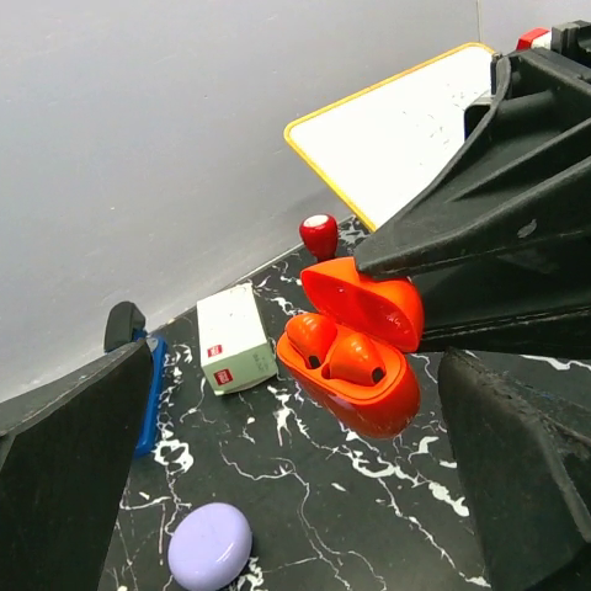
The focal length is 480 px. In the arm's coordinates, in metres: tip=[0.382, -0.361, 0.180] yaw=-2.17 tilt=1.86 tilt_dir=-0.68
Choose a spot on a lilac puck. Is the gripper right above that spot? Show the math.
Lilac puck: pixel (209, 550)
Spot straight below the gripper: (291, 360)
Gap right in the image: about -0.090 m
Gap up in the image: about 0.033 m, after correcting for the viewing angle (in raw pixels, the point is below the landing spot)
Image right, in the arm's axes = (cos(yaw), sin(yaw)) = (cos(-2.17), sin(-2.17)) = (-0.564, -0.826)
Image up, in the arm's axes = (-sin(yaw), cos(yaw)) = (0.826, -0.564)
Move = gap right * image right + gap up * image up = -0.090 * (-0.564, -0.826) + 0.033 * (0.826, -0.564) = (0.078, 0.056) m
New position = tip + move = (0.382, -0.361) + (0.078, 0.056) = (0.460, -0.305) m
Distance to move = sqrt(0.078^2 + 0.056^2) = 0.096 m
Lined up (within 0.02 m)? 0.096 >= 0.02, so no
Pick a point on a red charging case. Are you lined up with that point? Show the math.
Red charging case: pixel (384, 310)
Spot straight below the gripper: (291, 360)
Gap right in the image: about 0.030 m
Gap up in the image: about -0.007 m, after correcting for the viewing angle (in raw pixels, the point is above the landing spot)
Image right, in the arm's axes = (cos(yaw), sin(yaw)) = (cos(-2.17), sin(-2.17)) = (-0.564, -0.826)
Image up, in the arm's axes = (-sin(yaw), cos(yaw)) = (0.826, -0.564)
Move = gap right * image right + gap up * image up = 0.030 * (-0.564, -0.826) + (-0.007) * (0.826, -0.564) = (-0.023, -0.021) m
New position = tip + move = (0.382, -0.361) + (-0.023, -0.021) = (0.359, -0.382) m
Distance to move = sqrt((-0.023)^2 + (-0.021)^2) = 0.031 m
Lined up (within 0.02 m)? 0.031 >= 0.02, so no
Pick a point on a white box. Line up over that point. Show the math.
White box: pixel (237, 356)
Spot straight below the gripper: (291, 360)
Gap right in the image: about -0.086 m
Gap up in the image: about 0.180 m
Image right, in the arm's axes = (cos(yaw), sin(yaw)) = (cos(-2.17), sin(-2.17)) = (-0.564, -0.826)
Image up, in the arm's axes = (-sin(yaw), cos(yaw)) = (0.826, -0.564)
Move = gap right * image right + gap up * image up = -0.086 * (-0.564, -0.826) + 0.180 * (0.826, -0.564) = (0.197, -0.030) m
New position = tip + move = (0.382, -0.361) + (0.197, -0.030) = (0.579, -0.391) m
Distance to move = sqrt(0.197^2 + (-0.030)^2) = 0.199 m
Lined up before the move (within 0.02 m)? 0.199 >= 0.02, so no
